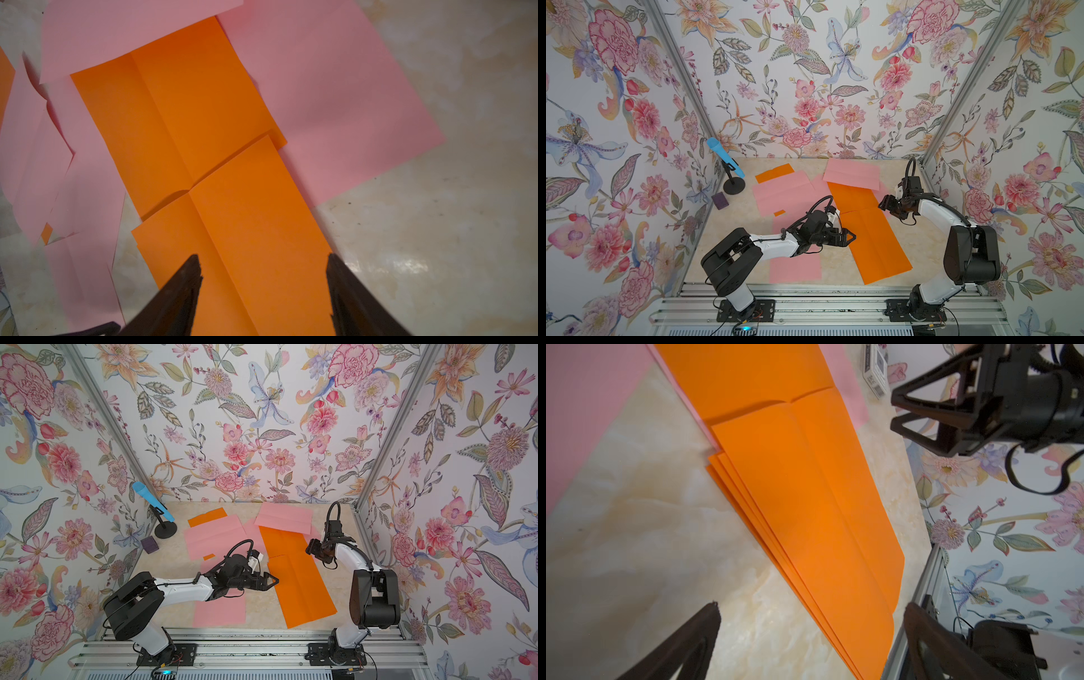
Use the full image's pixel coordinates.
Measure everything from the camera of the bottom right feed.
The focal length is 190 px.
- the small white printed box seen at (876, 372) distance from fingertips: 41.8 cm
